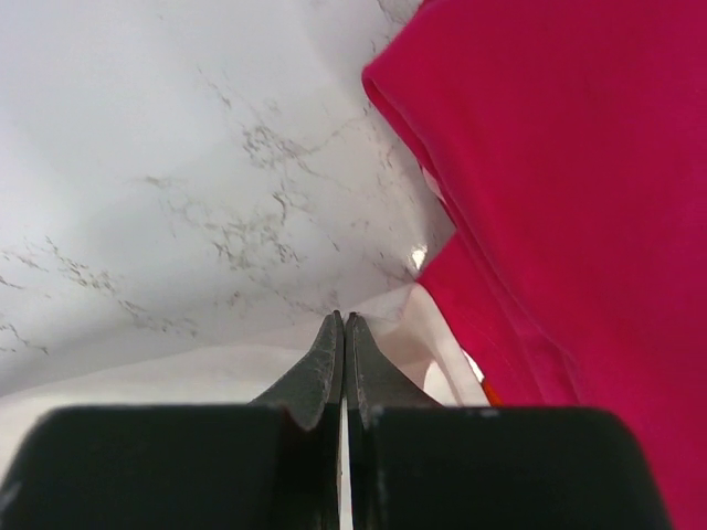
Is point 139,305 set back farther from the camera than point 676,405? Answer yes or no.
Yes
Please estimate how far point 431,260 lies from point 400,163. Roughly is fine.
About 46 mm
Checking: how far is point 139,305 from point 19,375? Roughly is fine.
About 75 mm
